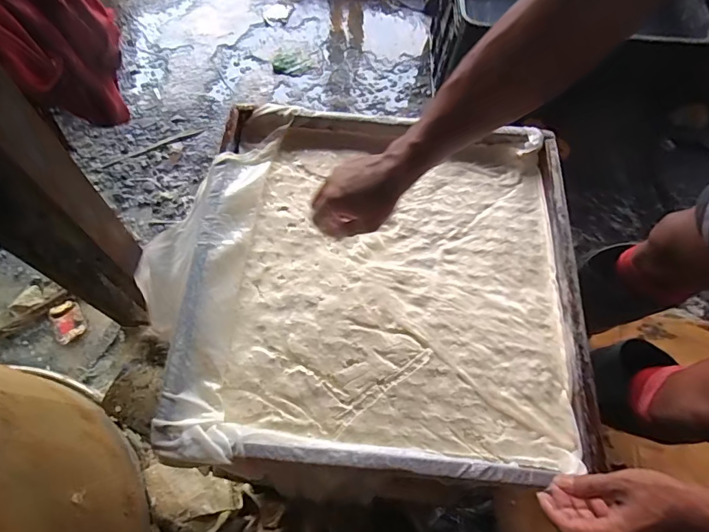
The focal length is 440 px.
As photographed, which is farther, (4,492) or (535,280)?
(535,280)

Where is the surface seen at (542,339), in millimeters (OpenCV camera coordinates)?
(248, 97, 602)

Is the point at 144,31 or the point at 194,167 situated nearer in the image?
the point at 194,167

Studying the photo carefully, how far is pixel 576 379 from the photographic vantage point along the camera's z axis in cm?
56.4

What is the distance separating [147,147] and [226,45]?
455 mm

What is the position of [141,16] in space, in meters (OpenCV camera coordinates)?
(-0.709, -0.830, 1.424)

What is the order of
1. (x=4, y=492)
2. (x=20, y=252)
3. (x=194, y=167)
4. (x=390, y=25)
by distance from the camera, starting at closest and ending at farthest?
(x=4, y=492)
(x=20, y=252)
(x=194, y=167)
(x=390, y=25)

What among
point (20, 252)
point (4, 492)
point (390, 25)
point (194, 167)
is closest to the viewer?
point (4, 492)

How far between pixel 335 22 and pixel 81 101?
123.1 cm

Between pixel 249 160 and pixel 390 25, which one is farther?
pixel 390 25

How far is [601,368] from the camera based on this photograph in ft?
2.374

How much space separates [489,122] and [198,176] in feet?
3.103

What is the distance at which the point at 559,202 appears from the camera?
66.9 cm

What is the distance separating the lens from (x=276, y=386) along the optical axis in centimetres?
54.9

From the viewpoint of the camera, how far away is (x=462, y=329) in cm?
60.0

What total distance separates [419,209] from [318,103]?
785 millimetres

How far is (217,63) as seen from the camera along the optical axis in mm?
1370

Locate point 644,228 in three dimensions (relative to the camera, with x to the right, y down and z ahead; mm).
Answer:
(755, -99, 1200)

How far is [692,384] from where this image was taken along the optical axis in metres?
0.570

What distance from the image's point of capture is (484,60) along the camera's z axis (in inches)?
15.91

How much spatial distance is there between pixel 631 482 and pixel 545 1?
414mm

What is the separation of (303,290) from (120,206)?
2.616 ft

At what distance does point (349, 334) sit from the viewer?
58.0cm
